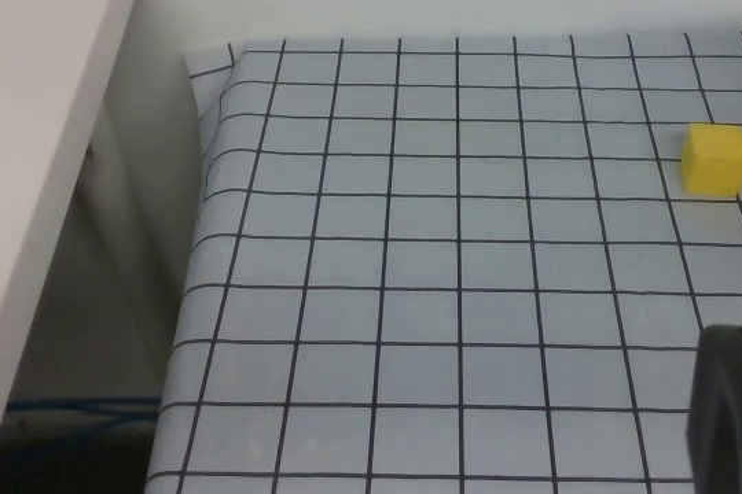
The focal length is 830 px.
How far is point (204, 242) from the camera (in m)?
0.588
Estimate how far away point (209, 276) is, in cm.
56.2
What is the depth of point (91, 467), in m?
1.244
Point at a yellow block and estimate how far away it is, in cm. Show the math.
Position in the image: (716, 158)
Endpoints: (713, 194), (717, 125)
Apparent size = √((717 − 713)² + (194 − 125)²) = 69 px
Physical size ≈ 5.0 cm
Distance = focal length × physical size ÷ apparent size = 830 × 5.0 ÷ 69 = 60.1 cm
